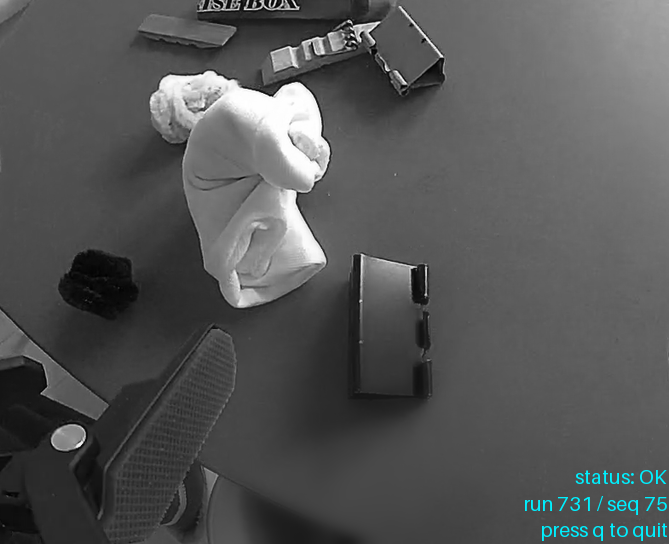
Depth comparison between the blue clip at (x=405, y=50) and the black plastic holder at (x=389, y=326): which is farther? blue clip
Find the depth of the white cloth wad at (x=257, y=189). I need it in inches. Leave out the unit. 6.3
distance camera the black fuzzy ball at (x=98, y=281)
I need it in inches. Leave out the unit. 6.5
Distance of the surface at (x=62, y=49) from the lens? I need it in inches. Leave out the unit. 9.9
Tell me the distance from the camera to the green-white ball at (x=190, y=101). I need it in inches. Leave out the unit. 7.4
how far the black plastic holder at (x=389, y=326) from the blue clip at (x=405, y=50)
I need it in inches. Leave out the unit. 3.9
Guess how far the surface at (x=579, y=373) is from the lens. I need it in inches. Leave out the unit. 5.5
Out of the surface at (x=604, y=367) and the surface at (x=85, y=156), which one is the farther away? surface at (x=85, y=156)
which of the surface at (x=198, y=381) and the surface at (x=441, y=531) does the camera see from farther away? surface at (x=441, y=531)
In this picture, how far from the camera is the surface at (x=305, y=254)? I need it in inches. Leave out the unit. 6.2
